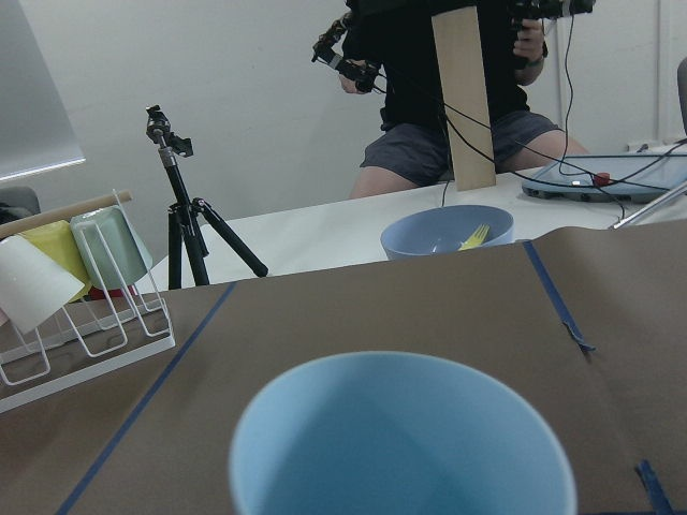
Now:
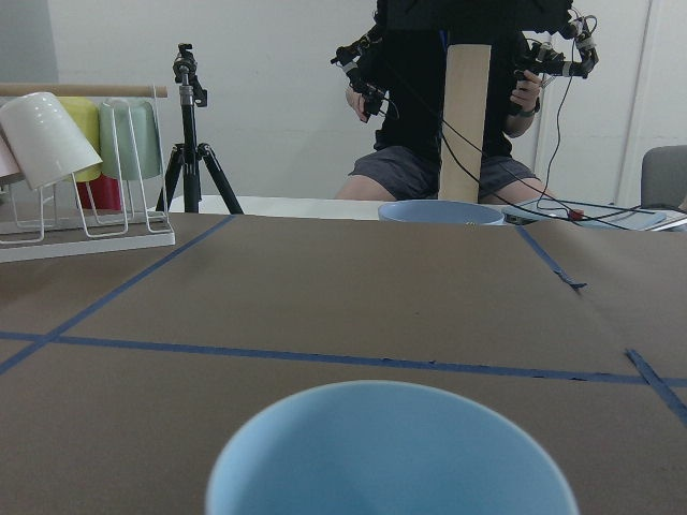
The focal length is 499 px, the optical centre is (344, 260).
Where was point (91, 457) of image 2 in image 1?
out of view
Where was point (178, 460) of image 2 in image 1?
out of view
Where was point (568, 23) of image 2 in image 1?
out of view
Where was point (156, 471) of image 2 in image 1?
out of view
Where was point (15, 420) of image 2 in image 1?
out of view
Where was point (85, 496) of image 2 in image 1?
out of view
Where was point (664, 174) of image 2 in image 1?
out of view
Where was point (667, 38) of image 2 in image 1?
out of view
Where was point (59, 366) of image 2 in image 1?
out of view
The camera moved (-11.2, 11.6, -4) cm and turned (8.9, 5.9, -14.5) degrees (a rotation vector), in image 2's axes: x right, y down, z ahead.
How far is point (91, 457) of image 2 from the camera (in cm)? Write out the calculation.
Match in image 1: out of view, so can't triangulate
Estimated depth: about 23.7 cm
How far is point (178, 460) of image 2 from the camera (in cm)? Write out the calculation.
Match in image 1: out of view, so can't triangulate
Estimated depth: about 23.5 cm
